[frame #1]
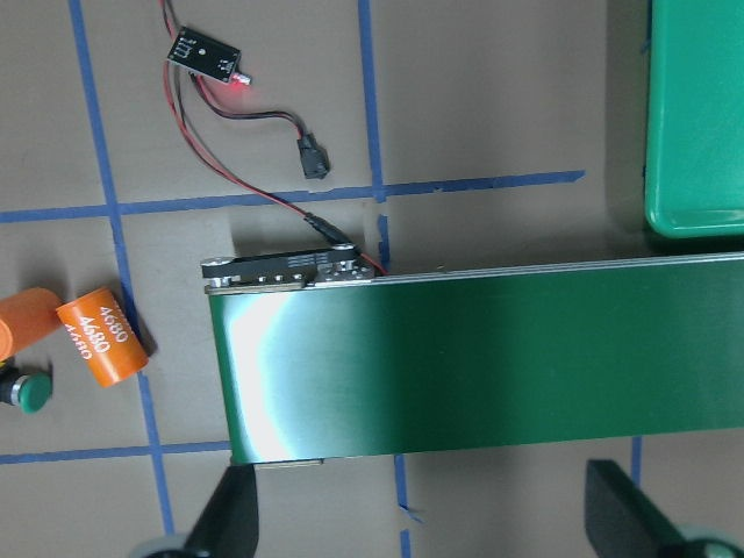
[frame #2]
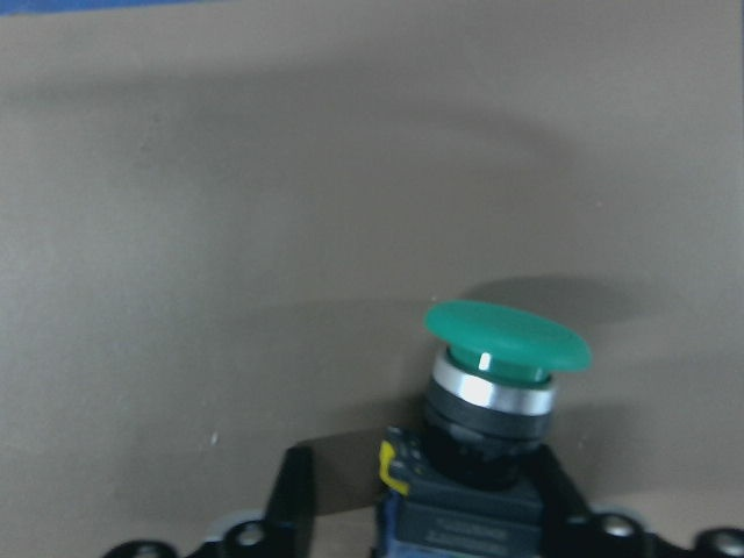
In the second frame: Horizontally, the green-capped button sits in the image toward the right.
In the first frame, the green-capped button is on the left.
